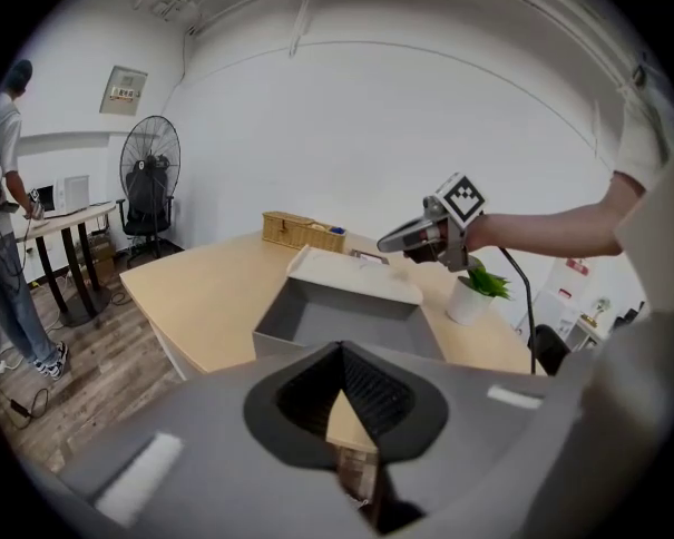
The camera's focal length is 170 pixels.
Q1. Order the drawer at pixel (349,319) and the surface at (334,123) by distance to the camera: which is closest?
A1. The drawer at pixel (349,319)

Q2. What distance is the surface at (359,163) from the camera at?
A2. ~89.2 centimetres

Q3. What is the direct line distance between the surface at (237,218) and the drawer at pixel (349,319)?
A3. ~139.1 centimetres

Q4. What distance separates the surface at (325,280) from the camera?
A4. ~27.5 centimetres

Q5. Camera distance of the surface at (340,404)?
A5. ~16.5 centimetres

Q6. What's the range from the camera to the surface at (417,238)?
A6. ~25.9 centimetres

